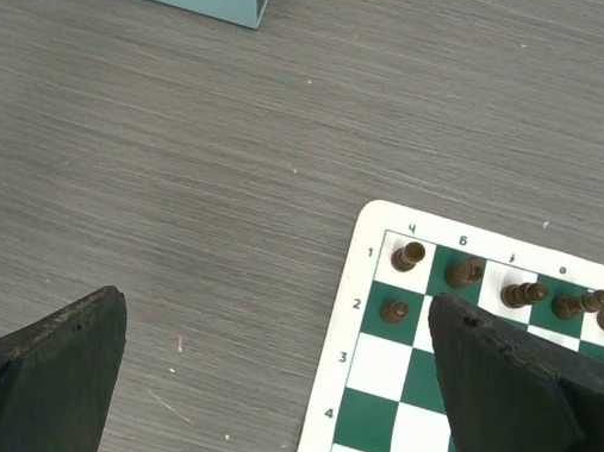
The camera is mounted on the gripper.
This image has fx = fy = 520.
camera to the point at x=172, y=37 longer than camera to the point at x=390, y=401?
A) No B) Yes
B)

camera to the point at x=131, y=437 longer than camera to the point at x=558, y=159?
A) Yes B) No
B)

What depth would a depth sensor at the camera report for the point at x=424, y=234?
A) 21.6in B) 14.4in C) 32.5in D) 48.8in
B)

how far the point at x=172, y=37 from the point at x=424, y=234
A) 9.4in B) 14.8in
A)

Are the camera and the point at x=195, y=14 separated by more than 20in?
A) No B) Yes
A)

If I'm looking through this camera, how far away is the point at x=428, y=168?
A) 4.1in B) 7.8in C) 14.9in D) 28.5in
C)

